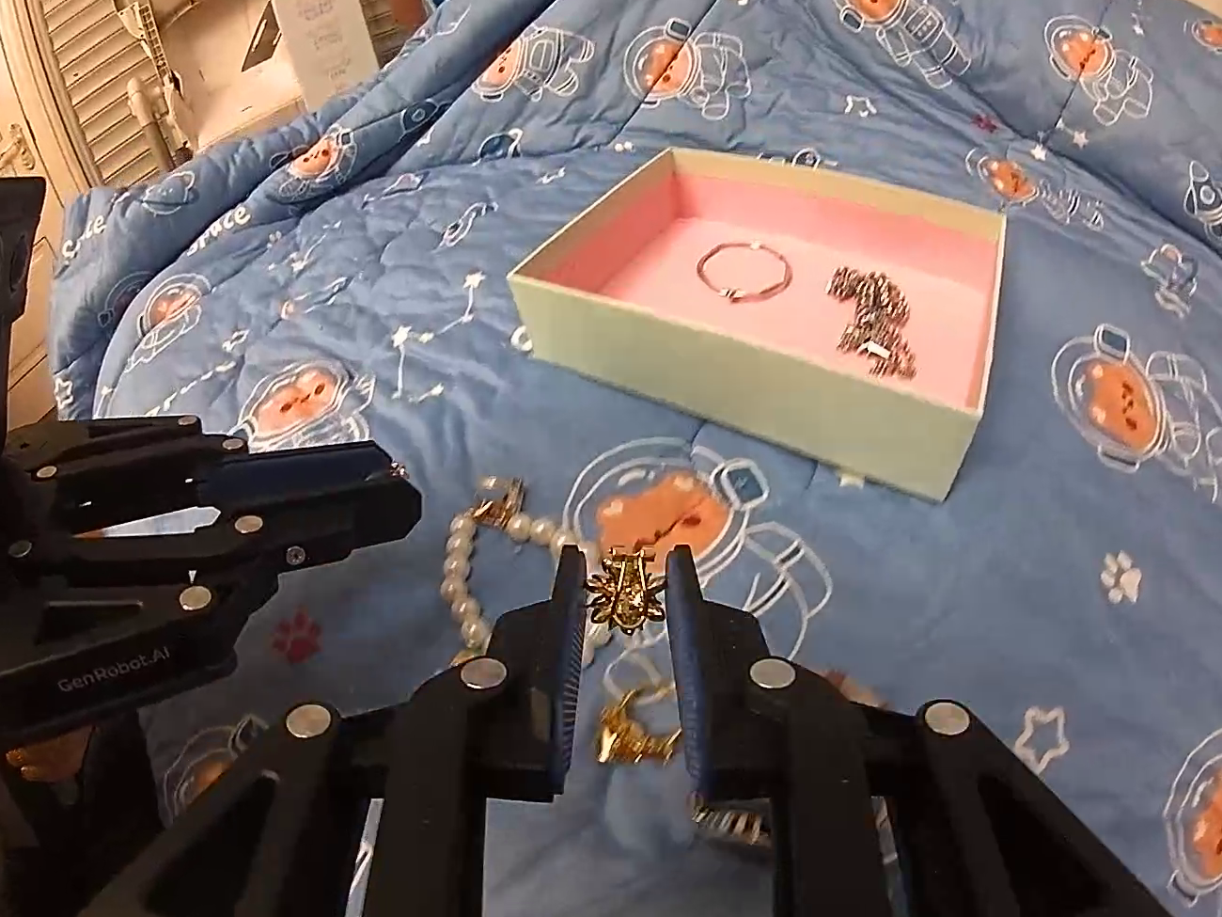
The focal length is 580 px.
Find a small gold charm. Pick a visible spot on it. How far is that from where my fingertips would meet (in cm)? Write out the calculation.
Where the fingertips would meet: at (627, 571), depth ≈ 12.9 cm
Small gold charm: at (624, 593), depth ≈ 11.7 cm
Forward = object depth - fingertip depth = 11.7 - 12.9 = -1.2 cm
Right of the fingertips ≈ -0.1 cm
Down from the fingertips ≈ 0.2 cm
Total distance = √(forward² + right² + down²) = √((-1.2)² + (-0.1)² + 0.2²) = 1.2 cm
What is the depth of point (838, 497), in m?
0.203
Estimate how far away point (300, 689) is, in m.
0.159
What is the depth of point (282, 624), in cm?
17.7
